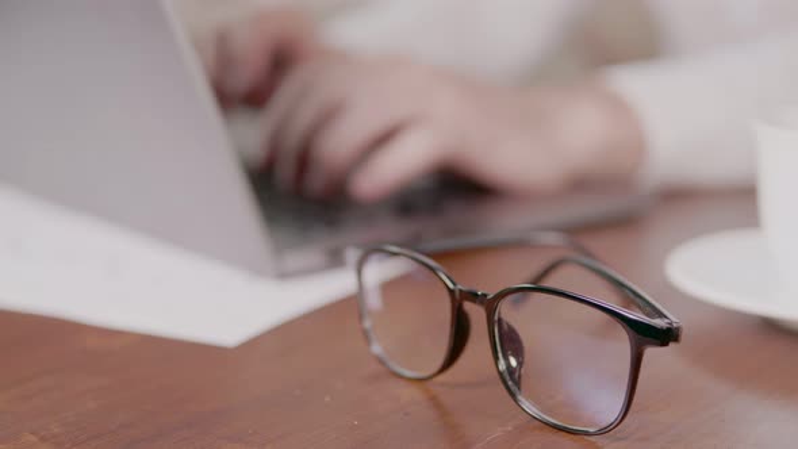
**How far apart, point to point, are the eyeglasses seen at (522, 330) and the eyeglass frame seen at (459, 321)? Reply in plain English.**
The direct distance between the eyeglasses seen at (522, 330) and the eyeglass frame seen at (459, 321) works out to 2.4 centimeters.

